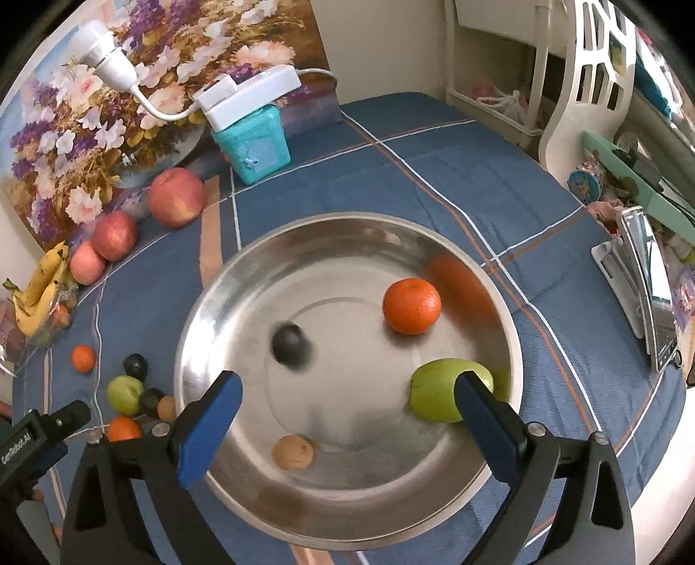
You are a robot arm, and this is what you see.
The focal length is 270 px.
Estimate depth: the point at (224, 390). 8.8cm
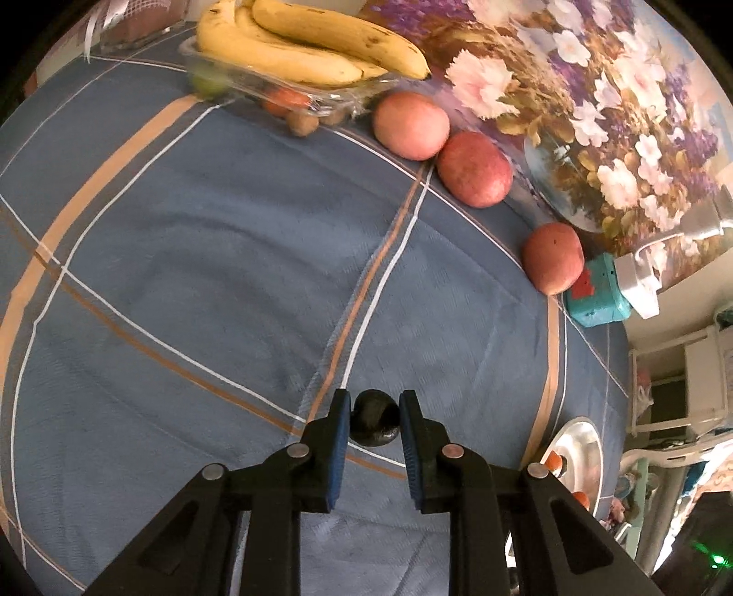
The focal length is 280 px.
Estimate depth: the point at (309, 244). 17.5cm
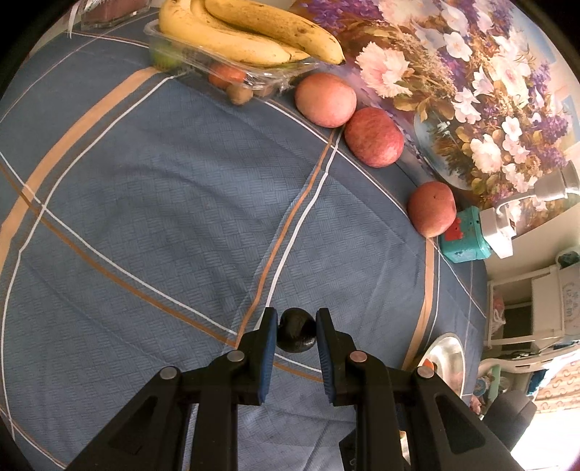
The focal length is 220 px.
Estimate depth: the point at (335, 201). 21.6cm
